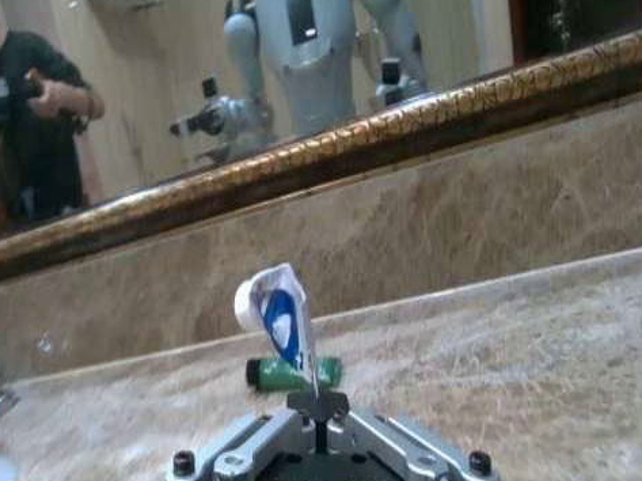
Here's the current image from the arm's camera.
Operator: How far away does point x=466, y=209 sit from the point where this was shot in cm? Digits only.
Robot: 53.3
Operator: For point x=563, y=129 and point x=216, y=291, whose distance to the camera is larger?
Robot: point x=216, y=291
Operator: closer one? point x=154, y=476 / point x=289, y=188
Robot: point x=154, y=476
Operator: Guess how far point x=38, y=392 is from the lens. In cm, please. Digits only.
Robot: 63.1
